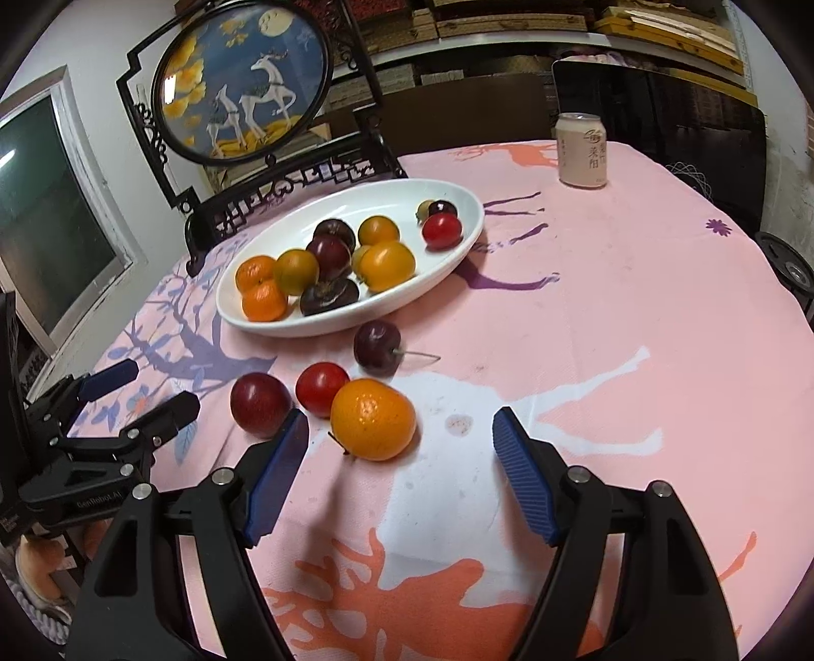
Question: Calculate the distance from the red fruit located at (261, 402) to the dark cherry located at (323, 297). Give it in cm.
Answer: about 8.1 centimetres

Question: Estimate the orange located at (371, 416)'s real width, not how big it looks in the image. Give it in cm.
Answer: about 3.9 centimetres

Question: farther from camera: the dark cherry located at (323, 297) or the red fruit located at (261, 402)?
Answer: the dark cherry

